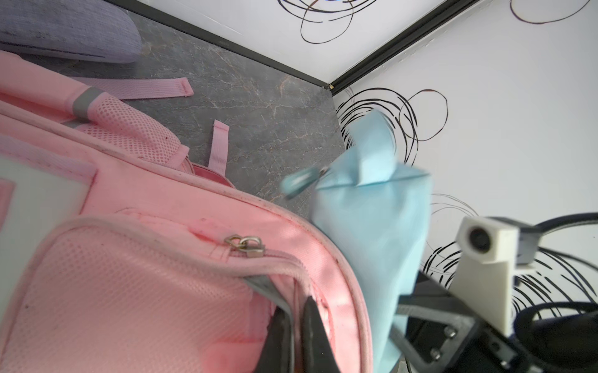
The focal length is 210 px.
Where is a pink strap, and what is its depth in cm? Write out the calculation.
Location: (219, 154)
Edges: (216, 172), (222, 123)
Size in pixels = √((222 − 216)² + (172 − 123)²) = 49 px
Real size ≈ 8.4 cm
Distance from the camera = focal length × real size / size in pixels = 210 × 8.4 / 49 = 36.0 cm
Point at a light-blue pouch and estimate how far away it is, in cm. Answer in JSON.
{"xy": [370, 202], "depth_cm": 12.8}
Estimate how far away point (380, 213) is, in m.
0.126
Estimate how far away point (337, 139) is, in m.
0.624
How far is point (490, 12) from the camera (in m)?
0.452
